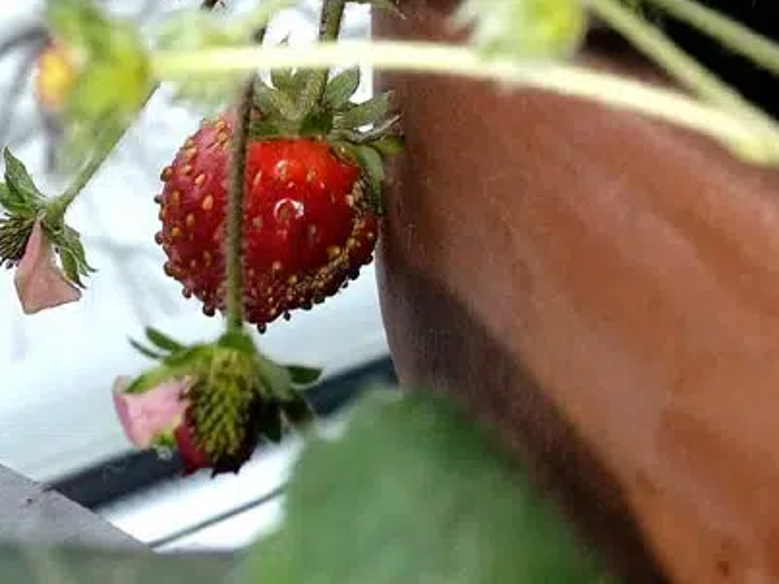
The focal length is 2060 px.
Q1. which of the strawberry calyx located at (211, 401) and the flower bud located at (524, 14) does the camera see from farther away
Tell me briefly.
A1. That's the strawberry calyx.

Q2. How much length does the strawberry calyx located at (211, 401) have? Tell me briefly.
A2. Around 17 millimeters long.

Q3. If I drew a straight line from the flower bud located at (524, 14) to the strawberry calyx located at (211, 401), how long would it be? Tell me briefly.
A3. approx 69 millimeters

